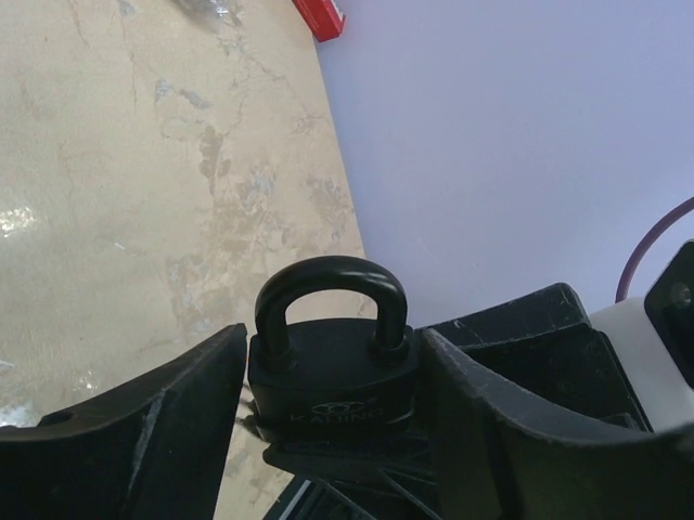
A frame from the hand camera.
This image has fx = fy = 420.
Operator: Tell me the distance between the camera and the padlock. Use a full sentence.
Robot: In camera coordinates, the padlock has a depth of 12.3 cm.
Operator: To get my fingers lined up with the padlock, which way and how far do I move sideways? Use a full sentence.
Robot: The lateral shift required before the jaws line up with the padlock is 0.3 cm right.
